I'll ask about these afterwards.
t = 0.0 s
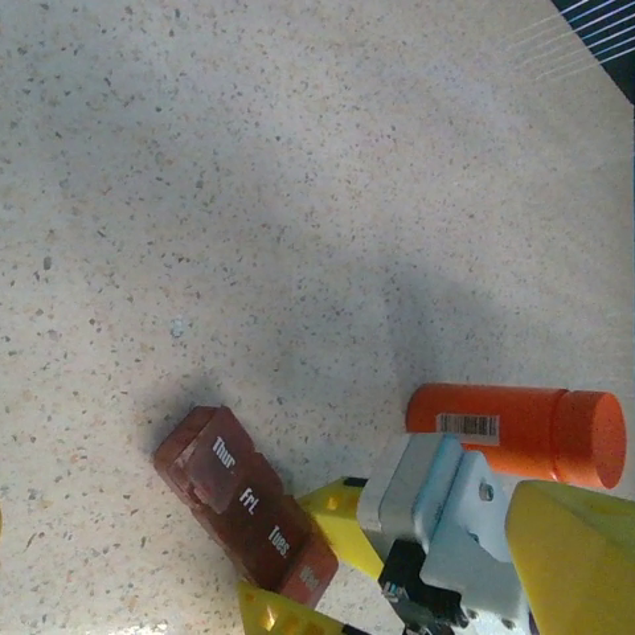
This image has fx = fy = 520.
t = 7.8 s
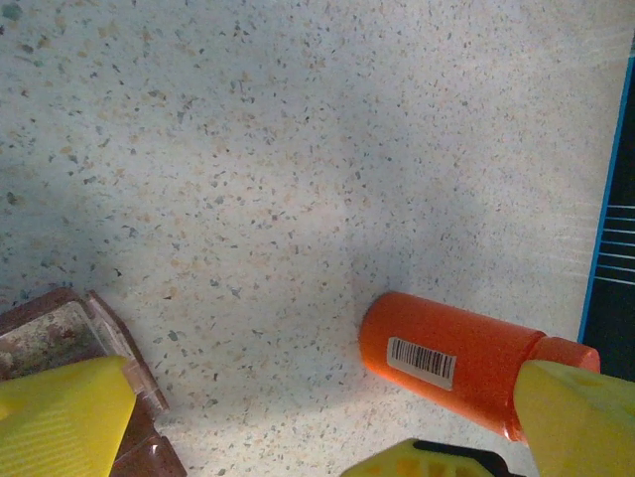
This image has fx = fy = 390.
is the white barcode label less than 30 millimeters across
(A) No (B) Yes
(B)
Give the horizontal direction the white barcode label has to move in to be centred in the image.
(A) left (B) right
(A)
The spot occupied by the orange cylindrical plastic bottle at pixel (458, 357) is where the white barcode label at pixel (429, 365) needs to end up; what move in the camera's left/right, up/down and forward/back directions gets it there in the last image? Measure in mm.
11 millimeters right, then 7 millimeters up, then 9 millimeters back.
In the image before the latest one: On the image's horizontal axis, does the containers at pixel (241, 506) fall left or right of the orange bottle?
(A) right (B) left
(B)
